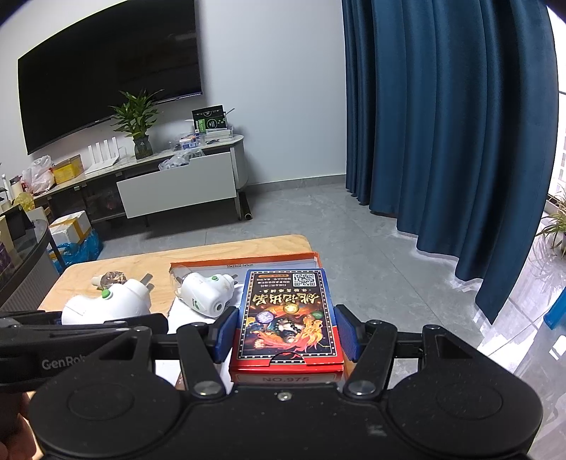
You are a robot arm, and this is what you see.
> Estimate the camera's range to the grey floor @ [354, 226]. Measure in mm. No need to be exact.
1327 mm
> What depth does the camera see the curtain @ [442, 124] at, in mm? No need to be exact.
768 mm
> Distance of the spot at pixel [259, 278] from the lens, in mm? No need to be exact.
164 mm
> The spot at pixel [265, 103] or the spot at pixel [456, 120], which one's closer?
the spot at pixel [456, 120]
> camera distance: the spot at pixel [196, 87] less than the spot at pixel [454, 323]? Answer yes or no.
no
